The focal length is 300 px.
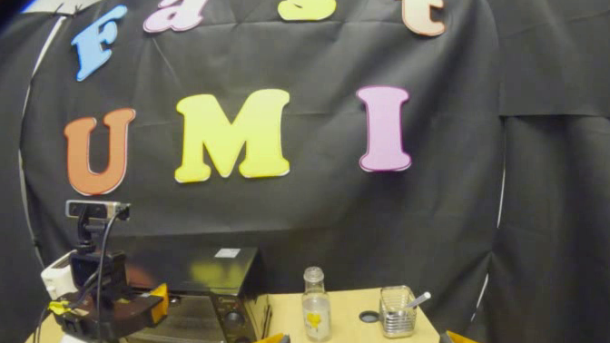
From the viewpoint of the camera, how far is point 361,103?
0.850m

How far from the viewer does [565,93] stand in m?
0.524

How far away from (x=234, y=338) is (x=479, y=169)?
883 millimetres

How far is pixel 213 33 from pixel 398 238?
3.265 feet

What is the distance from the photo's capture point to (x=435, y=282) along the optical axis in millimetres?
833

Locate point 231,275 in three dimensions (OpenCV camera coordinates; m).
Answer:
(-0.149, 0.216, 0.508)

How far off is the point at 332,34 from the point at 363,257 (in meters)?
0.828

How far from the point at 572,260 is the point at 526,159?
1.244 ft

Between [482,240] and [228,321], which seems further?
[482,240]

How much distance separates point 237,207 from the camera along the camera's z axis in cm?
84.3

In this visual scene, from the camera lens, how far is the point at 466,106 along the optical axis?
0.831 m

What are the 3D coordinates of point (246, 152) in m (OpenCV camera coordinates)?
(-0.175, -0.067, 0.852)

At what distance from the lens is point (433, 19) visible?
33.13 inches

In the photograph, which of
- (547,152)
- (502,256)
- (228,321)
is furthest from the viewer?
(502,256)

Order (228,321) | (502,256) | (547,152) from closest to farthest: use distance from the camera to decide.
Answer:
(228,321) < (547,152) < (502,256)

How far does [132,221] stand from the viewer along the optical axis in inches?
30.86

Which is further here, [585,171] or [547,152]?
[547,152]

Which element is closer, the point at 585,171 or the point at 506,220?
the point at 585,171

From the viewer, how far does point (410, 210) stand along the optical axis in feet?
2.758

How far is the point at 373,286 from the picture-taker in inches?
32.92

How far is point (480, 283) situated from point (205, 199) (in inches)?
39.57

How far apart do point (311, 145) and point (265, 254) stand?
392 millimetres

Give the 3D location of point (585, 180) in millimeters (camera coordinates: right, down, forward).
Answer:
(677, -26, 462)
